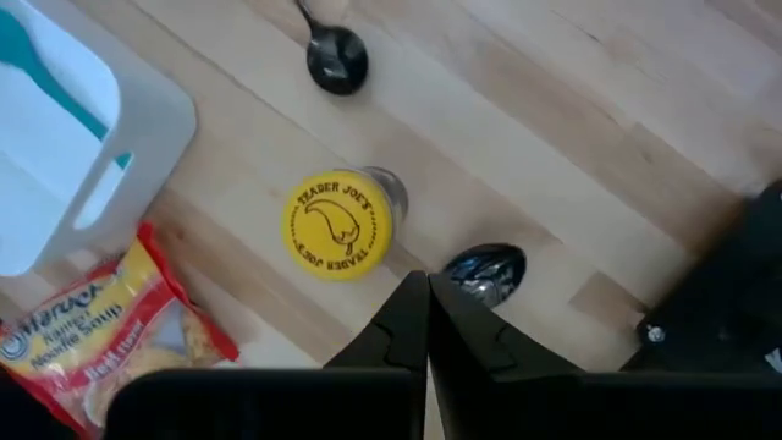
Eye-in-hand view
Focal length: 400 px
(1) Which is the closer of the two, the yellow lid at (337, 220) or the packet at (120, 329)?
Solution: the yellow lid
(2) Edge to edge, how wide is the yellow lid at (337, 220)?
Solution: 1.9 in
(3) how far the yellow lid at (337, 220) from the metal spoon at (486, 269)
Solution: 4.6 in
